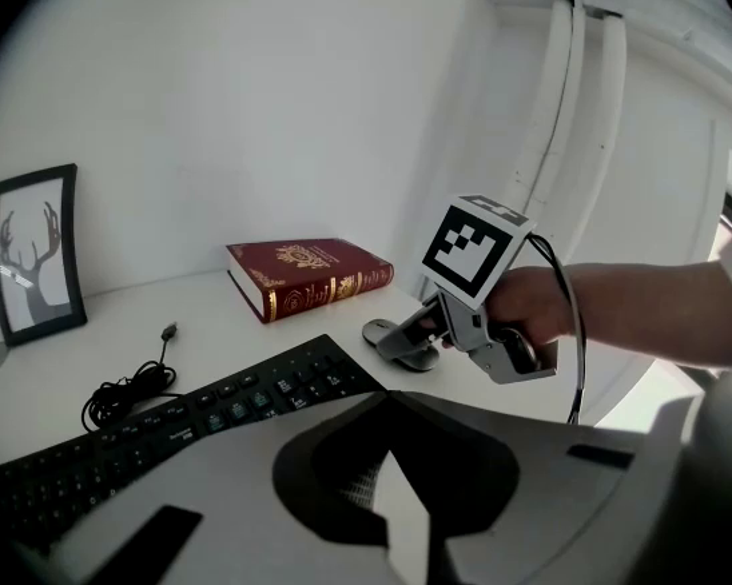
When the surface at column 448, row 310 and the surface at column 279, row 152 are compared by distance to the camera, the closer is the surface at column 448, row 310.
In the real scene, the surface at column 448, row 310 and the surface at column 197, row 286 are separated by thirty-five centimetres, point to point.
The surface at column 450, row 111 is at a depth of fifty-two centimetres.
